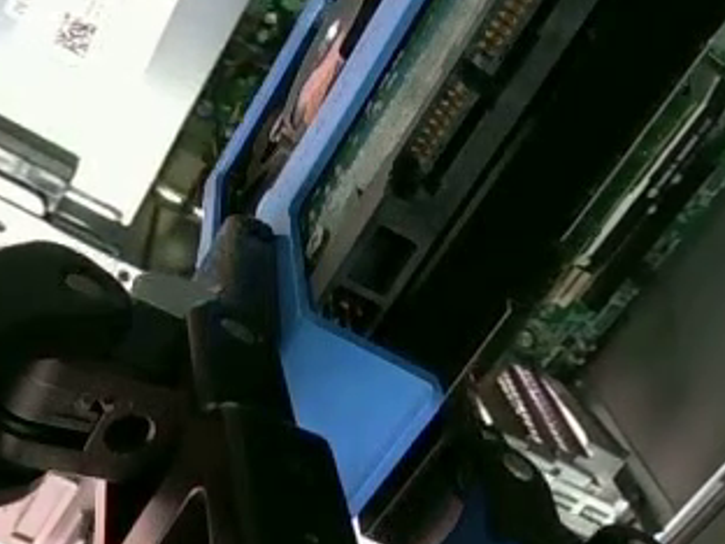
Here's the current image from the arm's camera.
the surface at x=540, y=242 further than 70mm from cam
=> yes
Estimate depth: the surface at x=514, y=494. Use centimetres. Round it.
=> around 12cm
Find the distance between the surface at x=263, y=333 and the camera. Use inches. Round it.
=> around 5in
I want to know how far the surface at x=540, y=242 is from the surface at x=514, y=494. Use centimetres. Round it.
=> around 4cm
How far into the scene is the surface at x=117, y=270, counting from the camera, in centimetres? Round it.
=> around 28cm
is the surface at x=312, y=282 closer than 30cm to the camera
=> yes
